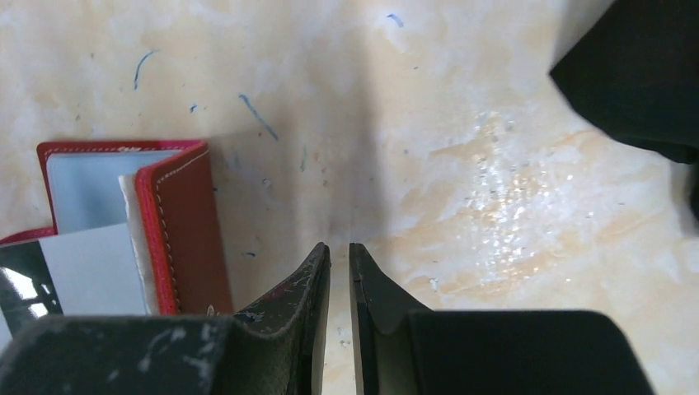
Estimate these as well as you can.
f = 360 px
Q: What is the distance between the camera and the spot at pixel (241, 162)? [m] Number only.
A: 0.155
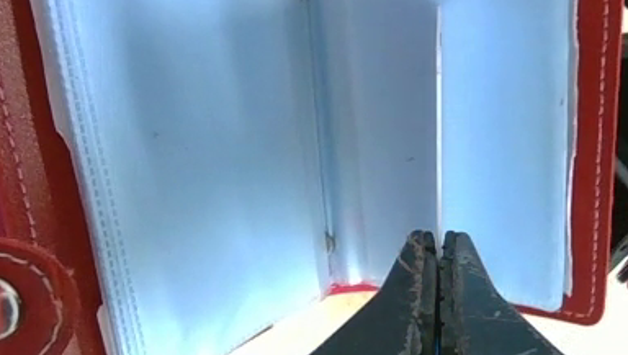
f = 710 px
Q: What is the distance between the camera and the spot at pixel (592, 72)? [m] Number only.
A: 0.151
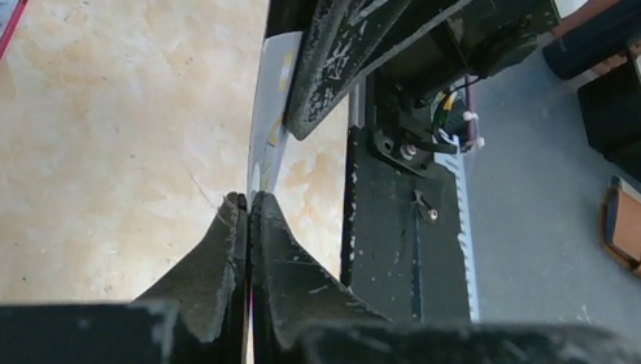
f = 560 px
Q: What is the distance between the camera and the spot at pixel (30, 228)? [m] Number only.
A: 0.256
